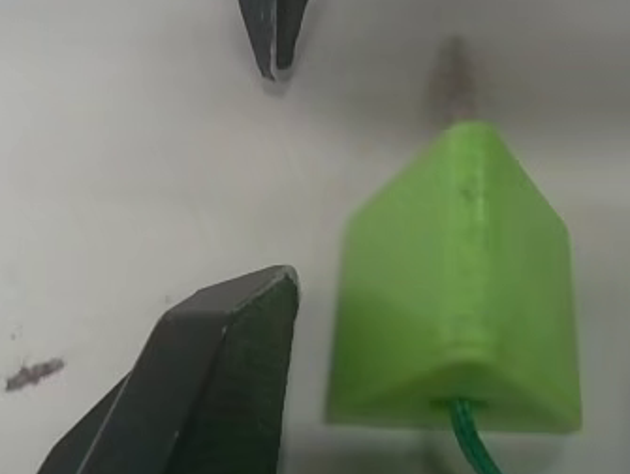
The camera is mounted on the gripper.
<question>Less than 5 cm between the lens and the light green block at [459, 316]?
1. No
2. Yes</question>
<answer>1</answer>
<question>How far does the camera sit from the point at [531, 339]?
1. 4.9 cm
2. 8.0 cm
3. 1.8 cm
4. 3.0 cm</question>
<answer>2</answer>
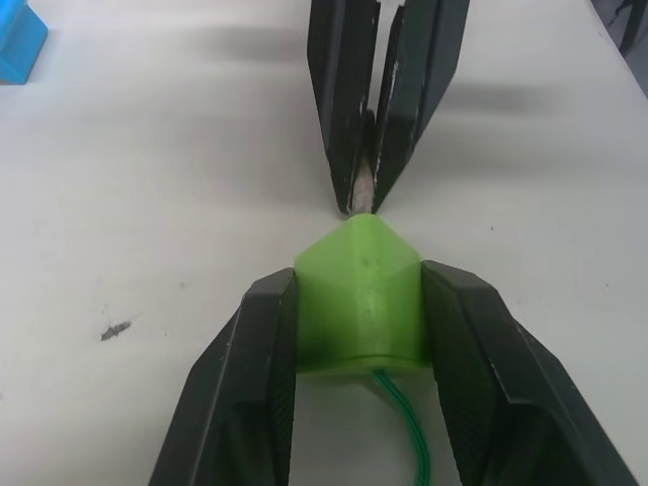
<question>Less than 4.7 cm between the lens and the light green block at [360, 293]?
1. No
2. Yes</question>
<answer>1</answer>
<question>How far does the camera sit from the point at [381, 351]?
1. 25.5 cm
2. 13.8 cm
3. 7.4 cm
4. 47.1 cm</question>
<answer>3</answer>
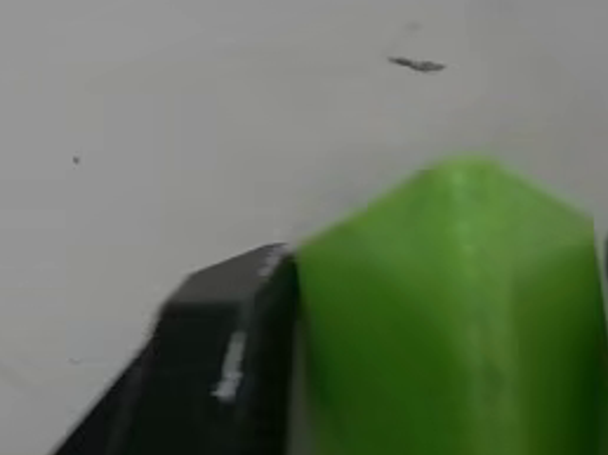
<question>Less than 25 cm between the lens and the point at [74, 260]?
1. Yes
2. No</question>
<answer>1</answer>
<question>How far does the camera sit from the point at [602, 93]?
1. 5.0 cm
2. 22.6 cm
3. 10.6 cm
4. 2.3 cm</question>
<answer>3</answer>
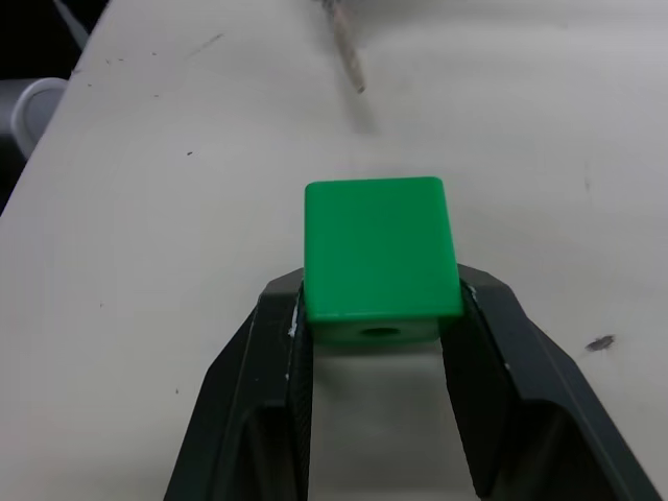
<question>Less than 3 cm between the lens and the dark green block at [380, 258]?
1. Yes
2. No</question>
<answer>2</answer>
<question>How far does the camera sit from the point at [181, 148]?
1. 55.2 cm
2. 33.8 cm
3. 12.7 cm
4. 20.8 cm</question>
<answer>3</answer>
